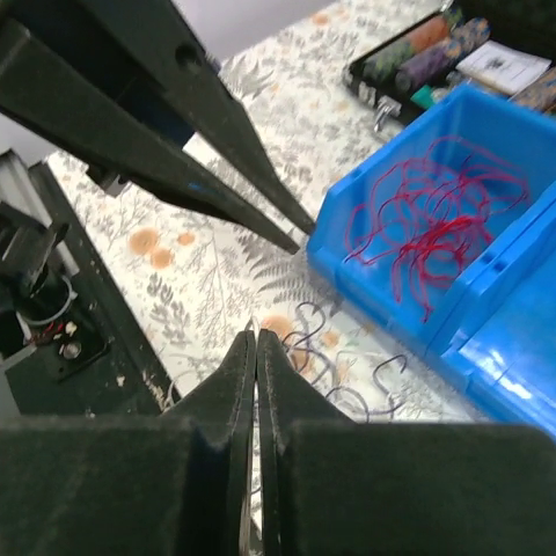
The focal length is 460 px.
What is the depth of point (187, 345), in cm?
48.6
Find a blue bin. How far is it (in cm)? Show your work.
Pixel: (548, 150)
Opposite edges: (352, 302), (520, 107)
Size in the image = √((520 − 352)² + (302 − 107)²) = 257 px
Real size ≈ 24.9 cm
Distance from the camera = focal length × real size ÷ size in the image = 460 × 24.9 ÷ 257 = 44.6 cm
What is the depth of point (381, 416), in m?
0.408
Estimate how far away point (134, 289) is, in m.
0.537
